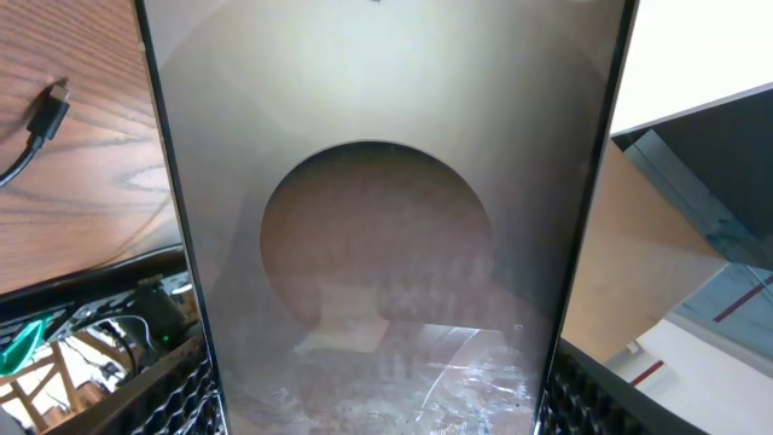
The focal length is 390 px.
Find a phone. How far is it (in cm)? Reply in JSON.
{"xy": [384, 126], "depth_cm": 7.1}
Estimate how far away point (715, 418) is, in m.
2.105
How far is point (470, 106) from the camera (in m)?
0.069
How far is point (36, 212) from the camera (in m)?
0.280
